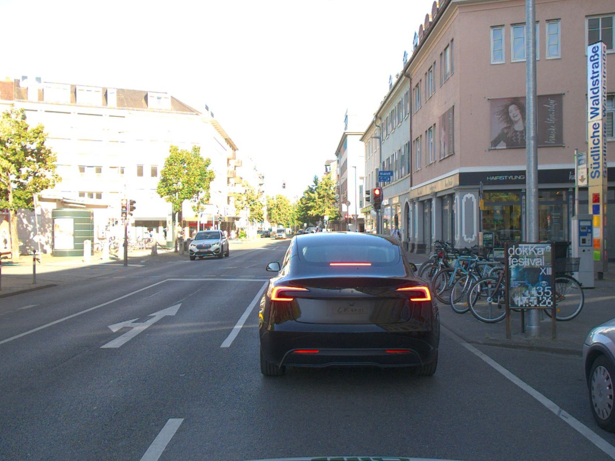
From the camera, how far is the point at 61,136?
78.3 metres

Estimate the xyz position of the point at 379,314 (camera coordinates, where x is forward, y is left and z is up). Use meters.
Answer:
(5.72, -0.67, -0.74)

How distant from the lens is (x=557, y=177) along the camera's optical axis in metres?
25.7

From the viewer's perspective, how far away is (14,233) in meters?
33.7

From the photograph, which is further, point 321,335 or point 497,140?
point 497,140

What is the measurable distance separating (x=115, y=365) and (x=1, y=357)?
1.85m

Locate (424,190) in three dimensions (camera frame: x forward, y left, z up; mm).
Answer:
(35118, -6646, 2148)

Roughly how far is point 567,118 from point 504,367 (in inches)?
853

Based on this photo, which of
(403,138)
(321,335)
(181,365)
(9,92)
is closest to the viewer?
(321,335)

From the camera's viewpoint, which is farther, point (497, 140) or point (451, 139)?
point (451, 139)

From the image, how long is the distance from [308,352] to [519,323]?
5.23 m

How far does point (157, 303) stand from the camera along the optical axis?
13.2 metres

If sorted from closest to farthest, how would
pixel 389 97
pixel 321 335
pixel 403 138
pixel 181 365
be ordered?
pixel 321 335
pixel 181 365
pixel 403 138
pixel 389 97

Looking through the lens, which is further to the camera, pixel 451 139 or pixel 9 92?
pixel 9 92

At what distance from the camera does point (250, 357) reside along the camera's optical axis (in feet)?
25.1

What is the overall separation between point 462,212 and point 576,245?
12.6m

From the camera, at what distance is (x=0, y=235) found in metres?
34.4

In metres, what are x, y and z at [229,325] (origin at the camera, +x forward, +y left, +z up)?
(9.94, 1.23, -1.45)

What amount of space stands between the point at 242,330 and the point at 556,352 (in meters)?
4.54

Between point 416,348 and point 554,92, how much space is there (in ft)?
75.9

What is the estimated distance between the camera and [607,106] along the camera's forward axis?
16.9 meters

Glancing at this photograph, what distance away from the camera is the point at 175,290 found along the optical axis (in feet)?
52.4

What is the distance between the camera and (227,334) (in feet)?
30.0
